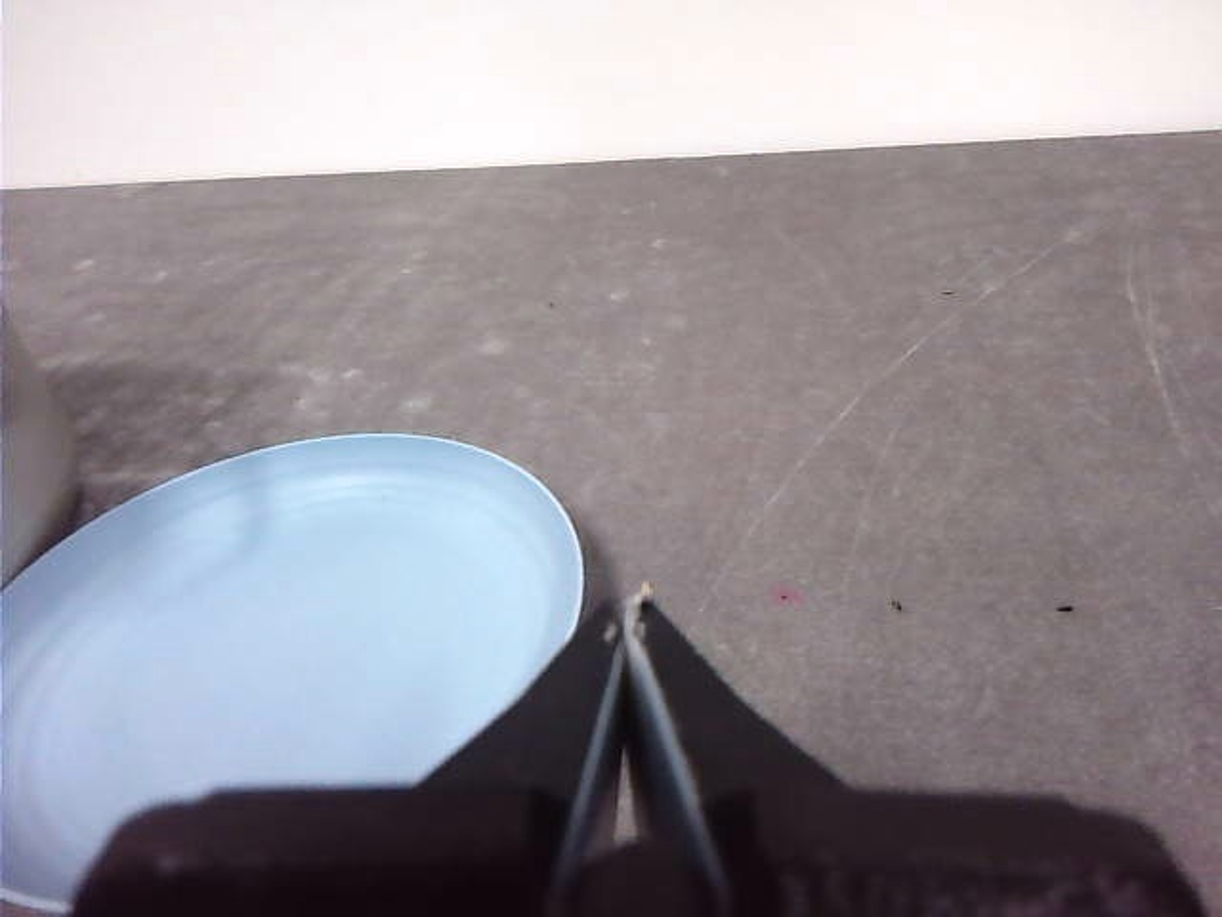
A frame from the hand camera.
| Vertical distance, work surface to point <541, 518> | 18 mm |
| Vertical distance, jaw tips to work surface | 117 mm |
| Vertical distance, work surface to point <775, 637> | 0 mm |
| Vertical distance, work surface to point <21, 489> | 50 mm |
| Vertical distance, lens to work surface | 214 mm |
